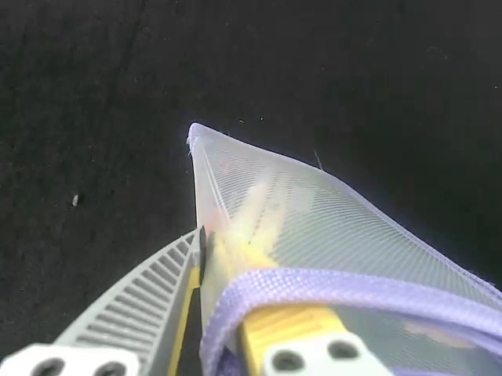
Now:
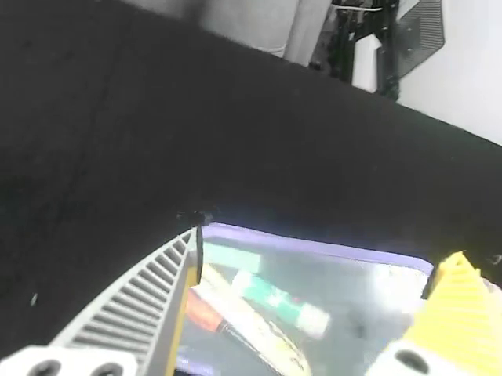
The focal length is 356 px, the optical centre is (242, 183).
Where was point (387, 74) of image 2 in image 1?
out of view
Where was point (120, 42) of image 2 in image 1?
out of view
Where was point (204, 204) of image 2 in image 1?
[268, 97]
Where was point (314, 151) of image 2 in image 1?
[419, 36]
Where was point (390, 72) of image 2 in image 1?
out of view
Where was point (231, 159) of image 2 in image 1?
[309, 39]
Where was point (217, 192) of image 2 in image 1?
[286, 83]
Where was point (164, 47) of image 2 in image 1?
out of view
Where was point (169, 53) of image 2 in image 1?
out of view
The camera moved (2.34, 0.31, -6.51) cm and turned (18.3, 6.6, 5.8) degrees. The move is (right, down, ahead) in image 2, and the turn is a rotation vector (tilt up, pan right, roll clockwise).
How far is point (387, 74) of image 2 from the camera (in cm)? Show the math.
In image 1: out of view, so can't triangulate
Depth by eye ≈ 121.7 cm
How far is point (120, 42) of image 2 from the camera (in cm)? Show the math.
In image 1: out of view, so can't triangulate
Depth by eye ≈ 39.3 cm
